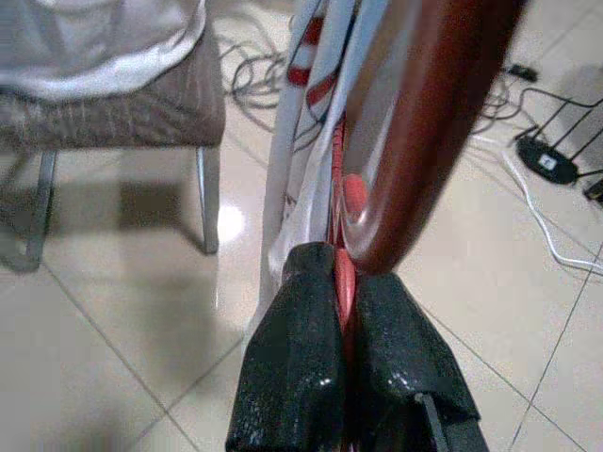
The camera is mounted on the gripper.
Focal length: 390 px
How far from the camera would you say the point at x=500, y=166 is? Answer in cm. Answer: 119
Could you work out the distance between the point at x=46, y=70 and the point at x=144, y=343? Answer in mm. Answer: 494
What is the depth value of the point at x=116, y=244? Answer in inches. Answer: 32
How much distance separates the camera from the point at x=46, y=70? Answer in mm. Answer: 449
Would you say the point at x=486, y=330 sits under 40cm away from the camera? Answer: no
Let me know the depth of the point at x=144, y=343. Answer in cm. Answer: 73
